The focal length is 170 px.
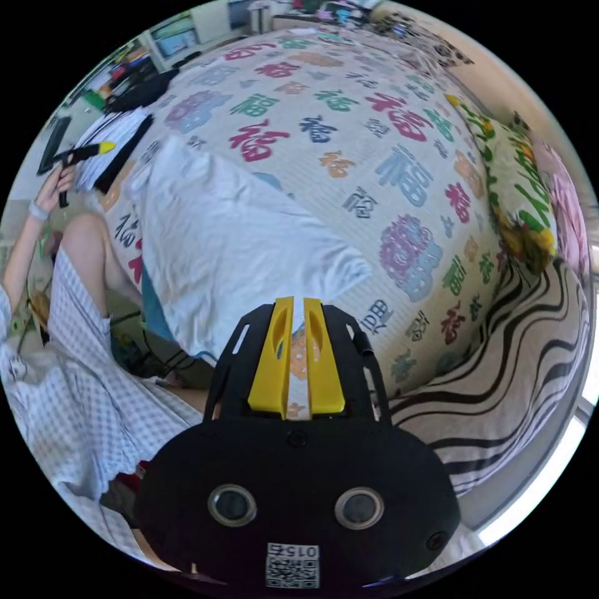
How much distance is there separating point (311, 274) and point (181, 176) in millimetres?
313

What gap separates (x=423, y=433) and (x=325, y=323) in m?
0.292

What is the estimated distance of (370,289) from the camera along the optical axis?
30.0 centimetres

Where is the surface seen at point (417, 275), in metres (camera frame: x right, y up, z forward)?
(0.238, 0.059, 0.309)

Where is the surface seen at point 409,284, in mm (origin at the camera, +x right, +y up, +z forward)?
(218, 39, 310)

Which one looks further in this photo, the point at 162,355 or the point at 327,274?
the point at 162,355

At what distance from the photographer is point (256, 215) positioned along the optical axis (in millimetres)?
261

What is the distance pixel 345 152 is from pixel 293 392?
477 millimetres

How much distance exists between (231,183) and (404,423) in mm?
514

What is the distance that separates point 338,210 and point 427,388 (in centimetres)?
36.9

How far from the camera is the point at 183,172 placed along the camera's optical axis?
230mm

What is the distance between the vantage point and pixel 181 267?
0.262 m

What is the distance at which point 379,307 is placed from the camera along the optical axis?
0.309 meters

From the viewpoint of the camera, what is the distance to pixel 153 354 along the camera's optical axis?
735 millimetres

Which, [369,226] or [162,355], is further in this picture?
[162,355]

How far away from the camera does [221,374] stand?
0.228 feet

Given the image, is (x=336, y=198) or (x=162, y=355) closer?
(x=336, y=198)

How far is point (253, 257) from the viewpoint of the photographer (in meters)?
0.272

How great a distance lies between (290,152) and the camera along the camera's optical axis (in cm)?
24.1

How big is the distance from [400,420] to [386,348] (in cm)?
14.6

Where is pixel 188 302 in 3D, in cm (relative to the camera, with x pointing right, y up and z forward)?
(-20.1, 0.2, 27.3)
